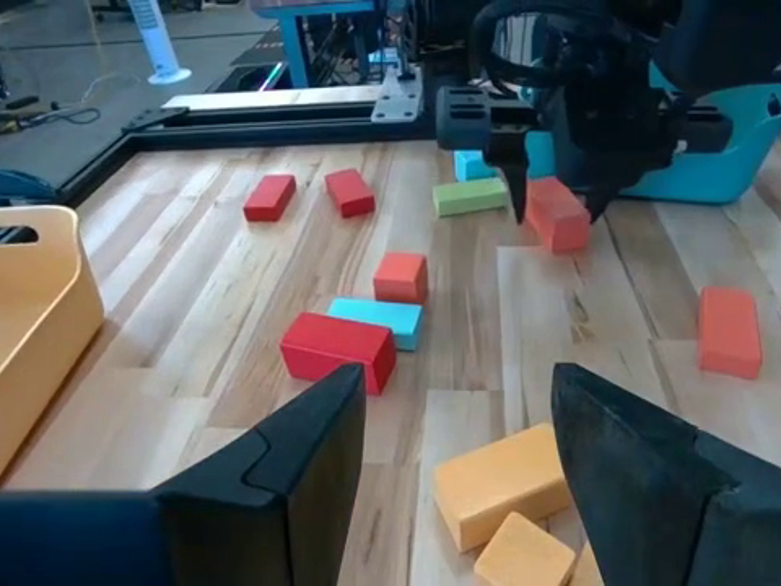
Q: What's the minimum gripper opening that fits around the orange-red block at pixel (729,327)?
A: About 34 mm, judging by the image.
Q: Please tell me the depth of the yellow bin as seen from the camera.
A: It's 385 mm away.
